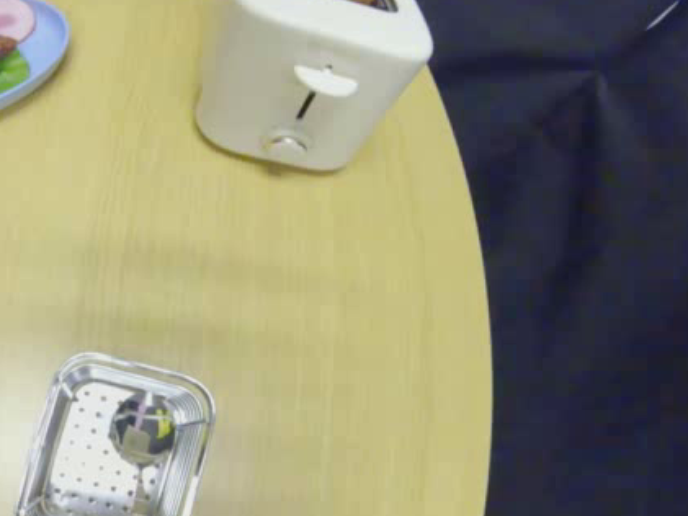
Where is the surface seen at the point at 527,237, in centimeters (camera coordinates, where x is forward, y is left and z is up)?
(98.5, -36.2, 6.7)

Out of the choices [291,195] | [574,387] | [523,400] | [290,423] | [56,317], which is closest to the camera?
[56,317]

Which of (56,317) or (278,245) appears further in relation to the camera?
(278,245)

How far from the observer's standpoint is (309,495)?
0.31m

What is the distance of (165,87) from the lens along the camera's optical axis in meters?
0.42

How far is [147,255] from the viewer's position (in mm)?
339

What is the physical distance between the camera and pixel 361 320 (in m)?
0.38

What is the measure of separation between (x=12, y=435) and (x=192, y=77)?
1.204 feet

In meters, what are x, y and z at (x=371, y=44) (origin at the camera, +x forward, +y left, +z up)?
(0.294, -0.030, 0.148)

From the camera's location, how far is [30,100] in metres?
0.36

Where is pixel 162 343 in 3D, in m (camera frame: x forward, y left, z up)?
(0.314, 0.114, -0.062)

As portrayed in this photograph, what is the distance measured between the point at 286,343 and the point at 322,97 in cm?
19.0

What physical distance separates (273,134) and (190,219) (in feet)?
0.31

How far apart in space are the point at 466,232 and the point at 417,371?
159 millimetres

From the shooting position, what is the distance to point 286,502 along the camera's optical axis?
0.30 meters

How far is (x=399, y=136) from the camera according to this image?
1.609 ft

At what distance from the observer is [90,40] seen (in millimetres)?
420

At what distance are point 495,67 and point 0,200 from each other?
2.812 ft

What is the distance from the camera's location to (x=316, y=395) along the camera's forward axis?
34.3cm

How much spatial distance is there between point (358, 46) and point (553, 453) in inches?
34.42

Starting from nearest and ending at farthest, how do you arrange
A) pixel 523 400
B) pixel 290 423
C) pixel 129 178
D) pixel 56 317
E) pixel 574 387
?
pixel 56 317
pixel 290 423
pixel 129 178
pixel 574 387
pixel 523 400

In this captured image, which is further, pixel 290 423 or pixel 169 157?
pixel 169 157

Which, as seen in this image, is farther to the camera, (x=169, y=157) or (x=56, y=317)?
(x=169, y=157)
